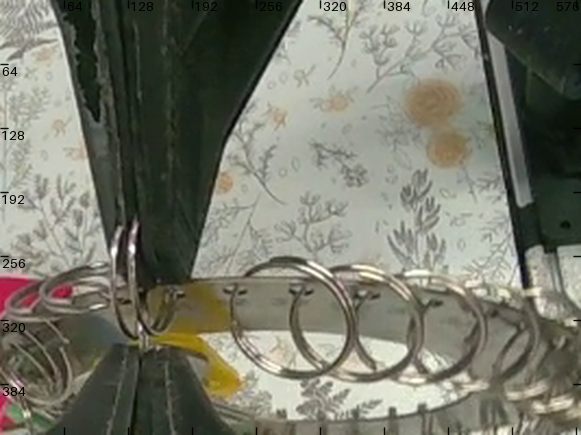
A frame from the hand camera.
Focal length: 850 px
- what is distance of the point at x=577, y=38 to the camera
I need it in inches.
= 19.0
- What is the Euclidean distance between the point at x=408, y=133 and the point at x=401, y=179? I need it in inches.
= 1.5
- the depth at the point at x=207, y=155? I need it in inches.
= 5.9
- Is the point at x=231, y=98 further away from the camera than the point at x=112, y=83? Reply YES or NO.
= YES.
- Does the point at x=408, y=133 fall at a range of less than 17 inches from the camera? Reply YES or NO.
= NO.
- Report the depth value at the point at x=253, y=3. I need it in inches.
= 6.6
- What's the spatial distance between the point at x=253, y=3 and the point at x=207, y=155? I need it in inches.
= 1.5
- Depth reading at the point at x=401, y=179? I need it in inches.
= 24.2
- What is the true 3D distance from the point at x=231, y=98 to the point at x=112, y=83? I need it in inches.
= 1.3
